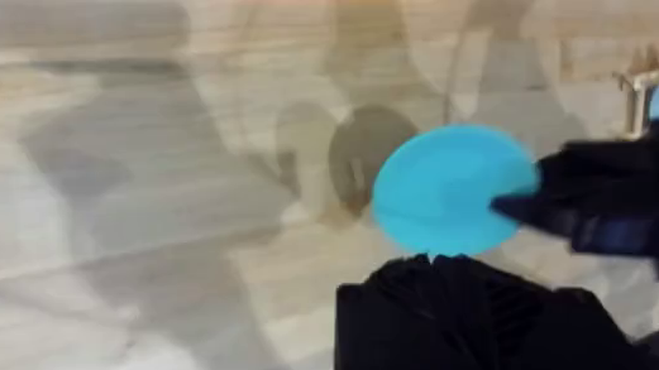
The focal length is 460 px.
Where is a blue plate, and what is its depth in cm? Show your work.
Position in the image: (462, 164)
Edges: (373, 190), (535, 190)
Size in the image = 535 - 373 = 162 px
Actual size ≈ 11.1 cm
Distance = focal length × actual size / size in the image = 460 × 11.1 / 162 = 31.5 cm
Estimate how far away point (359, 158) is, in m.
0.41
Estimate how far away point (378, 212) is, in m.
0.35
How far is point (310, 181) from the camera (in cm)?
39.4
